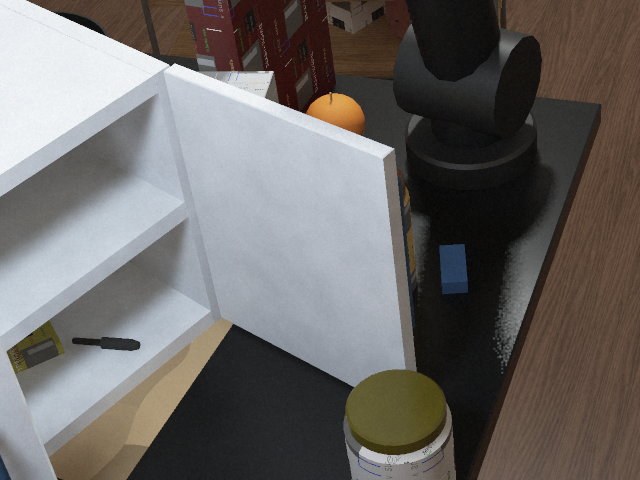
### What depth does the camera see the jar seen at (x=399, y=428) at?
approximately 0.98 m

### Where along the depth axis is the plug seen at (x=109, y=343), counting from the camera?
approximately 1.19 m

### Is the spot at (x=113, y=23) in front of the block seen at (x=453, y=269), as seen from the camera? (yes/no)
no

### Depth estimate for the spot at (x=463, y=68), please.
approximately 1.25 m

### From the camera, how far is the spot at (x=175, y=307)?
approximately 1.23 m

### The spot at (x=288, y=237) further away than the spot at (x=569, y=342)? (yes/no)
no

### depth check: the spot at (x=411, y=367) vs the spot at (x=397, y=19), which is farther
the spot at (x=397, y=19)

